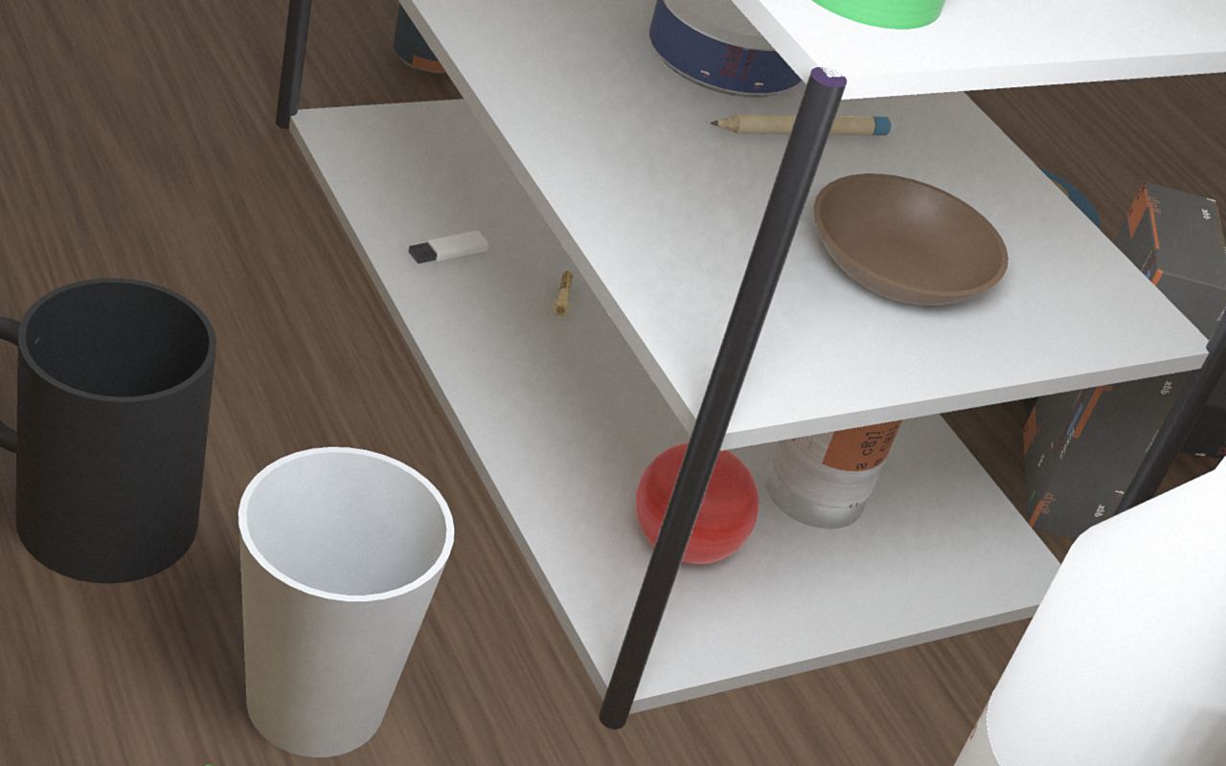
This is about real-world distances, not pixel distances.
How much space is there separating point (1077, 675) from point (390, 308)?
1.687 feet

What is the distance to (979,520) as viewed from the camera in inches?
38.56

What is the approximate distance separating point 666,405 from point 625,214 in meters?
0.19

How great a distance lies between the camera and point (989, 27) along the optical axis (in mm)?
673

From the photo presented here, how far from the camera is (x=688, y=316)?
780mm

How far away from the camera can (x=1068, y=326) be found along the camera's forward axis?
83.7 centimetres

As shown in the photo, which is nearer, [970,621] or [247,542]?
[247,542]

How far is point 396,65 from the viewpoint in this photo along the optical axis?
3.997ft

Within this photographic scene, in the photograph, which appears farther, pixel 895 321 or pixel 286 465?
pixel 895 321

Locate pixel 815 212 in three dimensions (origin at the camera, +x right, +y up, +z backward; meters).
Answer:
(0.091, 0.077, -0.822)

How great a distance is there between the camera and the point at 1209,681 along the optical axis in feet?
1.92

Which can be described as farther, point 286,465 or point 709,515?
point 709,515

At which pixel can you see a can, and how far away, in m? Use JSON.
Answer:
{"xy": [718, 49], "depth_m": 0.910}

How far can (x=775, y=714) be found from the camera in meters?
0.86

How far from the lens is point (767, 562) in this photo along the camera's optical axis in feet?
3.02

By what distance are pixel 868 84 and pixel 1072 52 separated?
94 millimetres

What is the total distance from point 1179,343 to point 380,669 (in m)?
0.40

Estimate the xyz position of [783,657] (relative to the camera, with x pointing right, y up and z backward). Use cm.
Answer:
(8.2, -13.1, -87.2)

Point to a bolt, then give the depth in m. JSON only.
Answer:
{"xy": [563, 295], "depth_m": 1.038}
